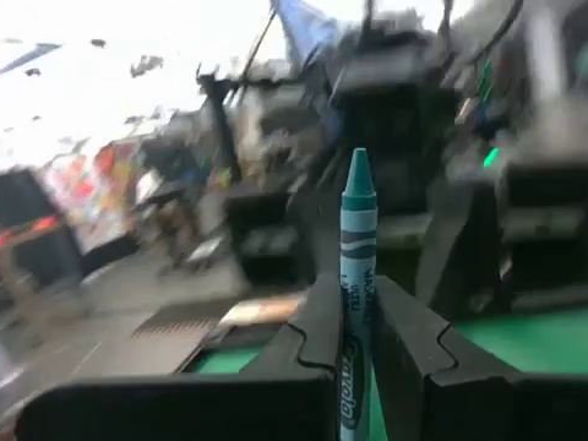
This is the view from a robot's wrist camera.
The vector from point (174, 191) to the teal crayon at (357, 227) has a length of 4.39 metres.
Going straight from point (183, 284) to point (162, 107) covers 1.92 metres.
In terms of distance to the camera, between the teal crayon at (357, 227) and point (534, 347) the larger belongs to point (534, 347).
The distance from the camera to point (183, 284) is 4.13 metres.
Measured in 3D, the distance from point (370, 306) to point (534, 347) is 0.49 metres.
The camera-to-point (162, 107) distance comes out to 4.39 metres.
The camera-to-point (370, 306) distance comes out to 0.09 metres.
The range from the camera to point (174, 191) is 4.28 metres.
